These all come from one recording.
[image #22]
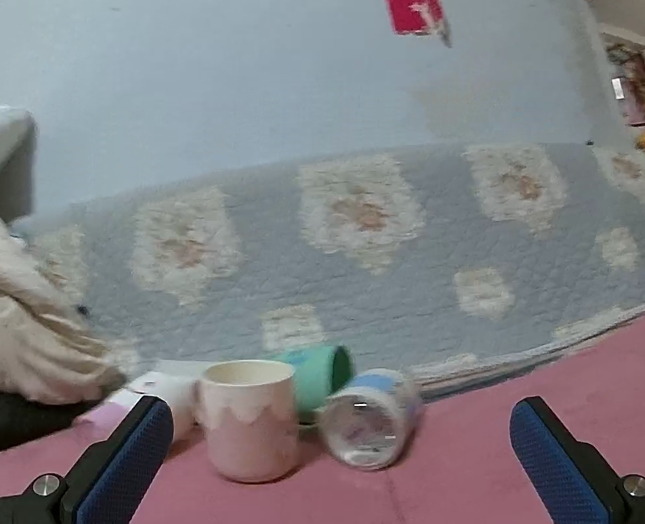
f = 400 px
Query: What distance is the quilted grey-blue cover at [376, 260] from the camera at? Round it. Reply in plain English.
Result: The quilted grey-blue cover at [376, 260] sits 61 centimeters from the camera.
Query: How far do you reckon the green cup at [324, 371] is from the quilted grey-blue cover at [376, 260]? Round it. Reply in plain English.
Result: The direct distance between the green cup at [324, 371] and the quilted grey-blue cover at [376, 260] works out to 24 centimeters.
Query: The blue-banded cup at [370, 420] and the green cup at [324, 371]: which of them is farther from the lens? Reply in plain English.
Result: Between the blue-banded cup at [370, 420] and the green cup at [324, 371], the more distant from the lens is the green cup.
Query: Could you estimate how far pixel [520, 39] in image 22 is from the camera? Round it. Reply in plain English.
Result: The z-distance from the camera to pixel [520, 39] in image 22 is 73 centimeters.
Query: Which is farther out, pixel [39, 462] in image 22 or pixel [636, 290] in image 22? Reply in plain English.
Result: Between pixel [39, 462] in image 22 and pixel [636, 290] in image 22, the one lying at greater depth is pixel [636, 290] in image 22.
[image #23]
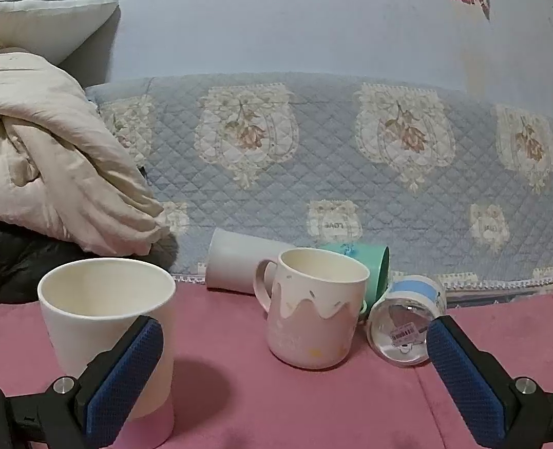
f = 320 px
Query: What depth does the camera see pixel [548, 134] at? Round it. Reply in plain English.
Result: From the viewpoint of this photo, pixel [548, 134] is 48 centimeters away.
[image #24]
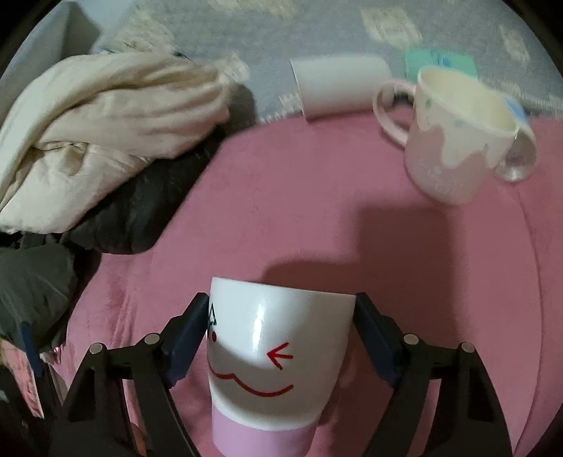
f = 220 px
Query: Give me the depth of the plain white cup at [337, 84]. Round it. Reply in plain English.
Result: From the lens, the plain white cup at [337, 84] is about 18 centimeters away.
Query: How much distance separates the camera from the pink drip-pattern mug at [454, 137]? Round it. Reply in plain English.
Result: From the lens, the pink drip-pattern mug at [454, 137] is about 9 centimeters away.
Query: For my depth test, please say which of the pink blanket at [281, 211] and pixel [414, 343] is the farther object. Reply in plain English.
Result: In terms of distance to the camera, between the pink blanket at [281, 211] and pixel [414, 343] the larger belongs to the pink blanket at [281, 211].
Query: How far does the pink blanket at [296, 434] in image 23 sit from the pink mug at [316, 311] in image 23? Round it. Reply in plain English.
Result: distance from the pink mug at [316, 311] in image 23 to the pink blanket at [296, 434] in image 23 is roughly 10 centimeters
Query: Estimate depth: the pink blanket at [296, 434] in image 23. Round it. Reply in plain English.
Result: From the lens, the pink blanket at [296, 434] in image 23 is about 19 centimeters away.
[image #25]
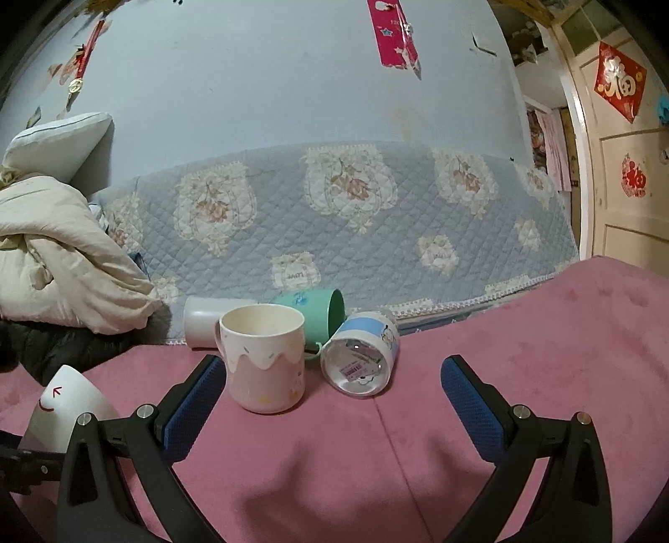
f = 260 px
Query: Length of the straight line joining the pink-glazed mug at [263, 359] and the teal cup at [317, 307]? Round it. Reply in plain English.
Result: The Euclidean distance from the pink-glazed mug at [263, 359] to the teal cup at [317, 307] measures 14 centimeters.
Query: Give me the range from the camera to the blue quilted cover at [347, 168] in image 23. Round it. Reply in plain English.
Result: Measured from the camera, the blue quilted cover at [347, 168] in image 23 is 52 centimeters away.
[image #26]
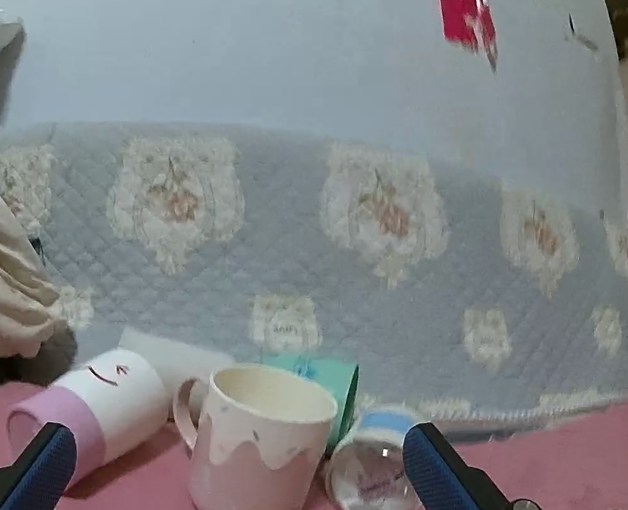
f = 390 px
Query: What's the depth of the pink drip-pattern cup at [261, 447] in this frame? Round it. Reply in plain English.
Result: The pink drip-pattern cup at [261, 447] sits 19 centimeters from the camera.
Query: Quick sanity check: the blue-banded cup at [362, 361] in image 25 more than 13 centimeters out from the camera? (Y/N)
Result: Y
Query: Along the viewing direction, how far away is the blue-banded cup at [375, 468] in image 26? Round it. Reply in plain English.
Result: Looking through the camera, the blue-banded cup at [375, 468] in image 26 is about 26 centimeters away.
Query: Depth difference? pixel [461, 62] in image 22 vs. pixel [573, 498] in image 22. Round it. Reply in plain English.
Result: Compared with pixel [573, 498] in image 22, pixel [461, 62] in image 22 is farther from the lens by 66 centimeters.
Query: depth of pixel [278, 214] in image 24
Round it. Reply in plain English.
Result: The distance from the camera to pixel [278, 214] in image 24 is 19 centimeters.
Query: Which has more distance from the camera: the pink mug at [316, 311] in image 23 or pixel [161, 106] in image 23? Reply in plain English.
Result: Of pixel [161, 106] in image 23 and the pink mug at [316, 311] in image 23, the one sitting further away is pixel [161, 106] in image 23.
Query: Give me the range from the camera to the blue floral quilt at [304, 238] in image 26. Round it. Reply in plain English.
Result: The camera depth at the blue floral quilt at [304, 238] in image 26 is 52 centimeters.
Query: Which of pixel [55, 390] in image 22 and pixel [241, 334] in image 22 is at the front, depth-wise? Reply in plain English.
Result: In the comparison between pixel [55, 390] in image 22 and pixel [241, 334] in image 22, the closer to the camera is pixel [55, 390] in image 22.
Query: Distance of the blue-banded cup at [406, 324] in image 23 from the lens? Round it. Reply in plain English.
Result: The camera is separated from the blue-banded cup at [406, 324] in image 23 by 29 centimeters.
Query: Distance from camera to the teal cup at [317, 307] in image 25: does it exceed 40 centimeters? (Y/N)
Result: N
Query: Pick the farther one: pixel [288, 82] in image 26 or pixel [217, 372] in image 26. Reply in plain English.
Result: Checking pixel [288, 82] in image 26 against pixel [217, 372] in image 26, the farther from the camera turns out to be pixel [288, 82] in image 26.
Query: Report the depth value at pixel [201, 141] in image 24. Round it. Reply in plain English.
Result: The estimated depth of pixel [201, 141] in image 24 from the camera is 25 centimeters.
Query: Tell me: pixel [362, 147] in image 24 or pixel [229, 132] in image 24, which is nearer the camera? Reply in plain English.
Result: Of pixel [362, 147] in image 24 and pixel [229, 132] in image 24, the one in front from the camera's view is pixel [362, 147] in image 24.
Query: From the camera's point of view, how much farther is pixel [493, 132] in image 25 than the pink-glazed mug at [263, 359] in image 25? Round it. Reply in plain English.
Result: Pixel [493, 132] in image 25 is more remote from the camera than the pink-glazed mug at [263, 359] in image 25 by 38 centimeters.
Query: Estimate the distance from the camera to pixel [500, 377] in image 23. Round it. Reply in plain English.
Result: The distance from the camera to pixel [500, 377] in image 23 is 6 centimeters.
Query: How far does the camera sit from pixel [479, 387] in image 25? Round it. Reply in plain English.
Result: The estimated depth of pixel [479, 387] in image 25 from the camera is 8 centimeters.
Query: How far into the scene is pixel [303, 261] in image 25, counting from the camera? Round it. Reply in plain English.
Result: In camera coordinates, pixel [303, 261] in image 25 has a depth of 48 centimeters.
